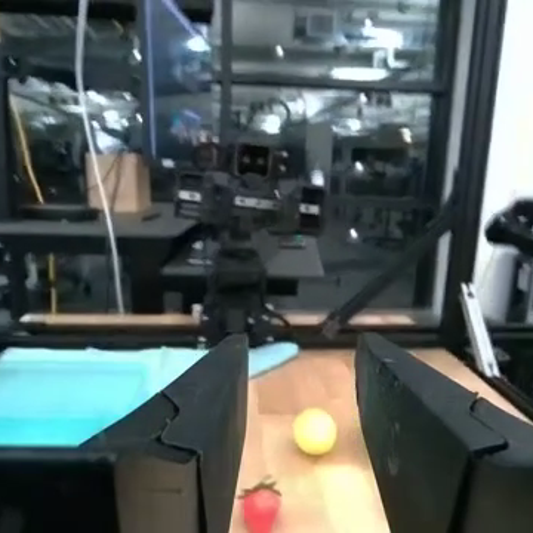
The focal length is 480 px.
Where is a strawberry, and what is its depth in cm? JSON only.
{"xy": [261, 504], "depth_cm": 37.9}
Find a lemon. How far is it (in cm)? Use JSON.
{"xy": [314, 431], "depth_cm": 47.8}
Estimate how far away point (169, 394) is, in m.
0.074
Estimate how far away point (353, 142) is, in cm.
340.7
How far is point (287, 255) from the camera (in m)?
1.193
